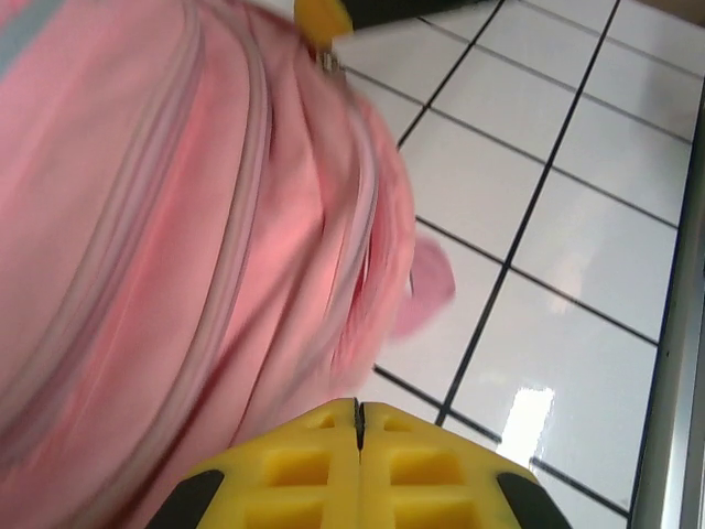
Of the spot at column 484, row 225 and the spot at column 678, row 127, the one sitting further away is the spot at column 678, row 127.
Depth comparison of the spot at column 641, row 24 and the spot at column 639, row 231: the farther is the spot at column 641, row 24.
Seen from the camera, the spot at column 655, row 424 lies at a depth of 0.231 m.
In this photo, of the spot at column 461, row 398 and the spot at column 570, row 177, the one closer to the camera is the spot at column 461, row 398.
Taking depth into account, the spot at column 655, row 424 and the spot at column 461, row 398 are 0.108 m apart.
